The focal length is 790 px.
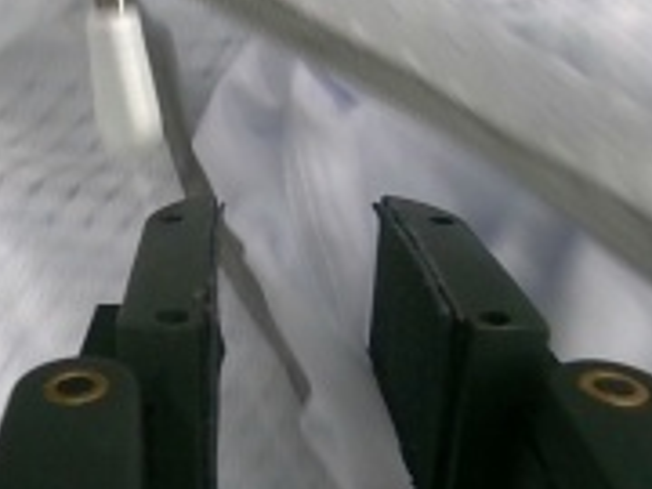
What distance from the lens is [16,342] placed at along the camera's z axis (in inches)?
5.76

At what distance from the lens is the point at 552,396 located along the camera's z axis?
7.3 centimetres

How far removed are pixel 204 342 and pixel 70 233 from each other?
0.088m

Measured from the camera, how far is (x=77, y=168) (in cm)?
15.8

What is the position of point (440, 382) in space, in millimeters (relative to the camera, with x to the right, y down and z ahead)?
(11, 14, 82)

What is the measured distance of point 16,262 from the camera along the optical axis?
0.495 ft

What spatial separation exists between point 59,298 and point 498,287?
0.096 meters

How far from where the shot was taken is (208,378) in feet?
0.256

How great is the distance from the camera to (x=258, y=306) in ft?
0.506

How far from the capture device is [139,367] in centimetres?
7.5

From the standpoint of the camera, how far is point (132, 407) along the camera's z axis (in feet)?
0.218

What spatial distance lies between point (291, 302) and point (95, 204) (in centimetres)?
4.5

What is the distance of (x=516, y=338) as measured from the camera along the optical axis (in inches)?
3.07

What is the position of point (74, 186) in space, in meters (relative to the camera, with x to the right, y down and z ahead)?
(-0.052, -0.012, 0.158)

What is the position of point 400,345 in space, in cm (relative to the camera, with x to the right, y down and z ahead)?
(0.8, 1.2, 9.5)
